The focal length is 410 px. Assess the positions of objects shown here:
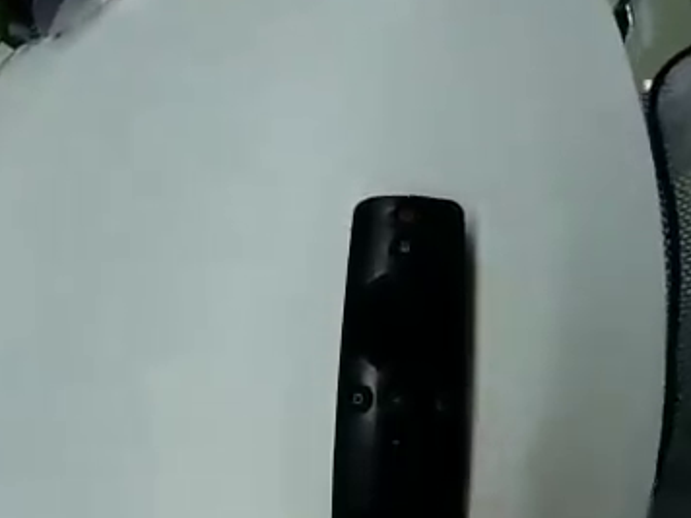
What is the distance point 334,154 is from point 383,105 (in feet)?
0.108

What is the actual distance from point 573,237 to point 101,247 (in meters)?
0.204

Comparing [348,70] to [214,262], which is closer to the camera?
[214,262]

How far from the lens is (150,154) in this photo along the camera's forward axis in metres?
0.190

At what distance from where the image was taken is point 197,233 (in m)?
0.163

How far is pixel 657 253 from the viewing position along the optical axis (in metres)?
0.128

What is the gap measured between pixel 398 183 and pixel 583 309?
3.24 inches

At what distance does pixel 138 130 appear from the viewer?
0.658ft

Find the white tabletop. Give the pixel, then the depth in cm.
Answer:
(144, 247), 16.7 cm

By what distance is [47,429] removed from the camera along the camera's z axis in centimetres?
14.4

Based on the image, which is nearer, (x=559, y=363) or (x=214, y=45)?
(x=559, y=363)

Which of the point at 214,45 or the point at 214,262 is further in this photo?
the point at 214,45

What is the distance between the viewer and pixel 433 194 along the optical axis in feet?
0.496

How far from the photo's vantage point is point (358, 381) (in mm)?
107

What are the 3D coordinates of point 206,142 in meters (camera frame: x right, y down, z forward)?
(-0.066, -0.058, 0.184)

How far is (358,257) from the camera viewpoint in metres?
0.123

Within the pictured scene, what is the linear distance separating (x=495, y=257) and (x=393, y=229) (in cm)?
4.2

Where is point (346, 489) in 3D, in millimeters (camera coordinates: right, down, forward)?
(-1, 62, 98)
